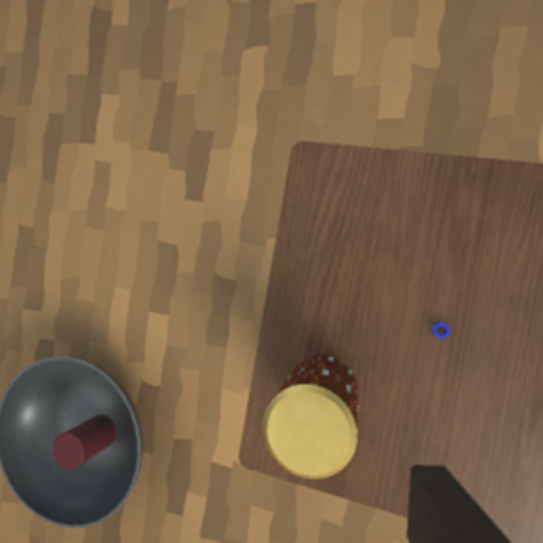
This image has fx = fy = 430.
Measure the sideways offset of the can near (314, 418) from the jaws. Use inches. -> Probably 2 inches to the right.
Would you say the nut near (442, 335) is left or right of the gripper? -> The nut near (442, 335)? right.
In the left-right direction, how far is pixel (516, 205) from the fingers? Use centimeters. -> Close to 25 centimeters to the right.
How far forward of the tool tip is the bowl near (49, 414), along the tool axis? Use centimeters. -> Roughly 37 centimeters.
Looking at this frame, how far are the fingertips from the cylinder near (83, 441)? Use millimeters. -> About 358 millimeters straight-line.
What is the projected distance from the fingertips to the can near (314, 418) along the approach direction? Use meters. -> 0.18 meters along the approach axis.
